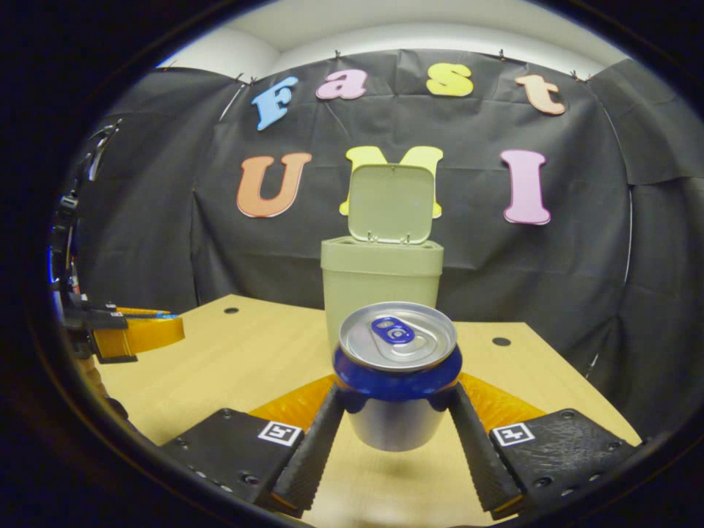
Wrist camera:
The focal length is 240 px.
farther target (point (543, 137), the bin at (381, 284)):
point (543, 137)
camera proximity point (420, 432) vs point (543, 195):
point (420, 432)
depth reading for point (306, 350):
52 centimeters
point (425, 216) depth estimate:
49 centimeters
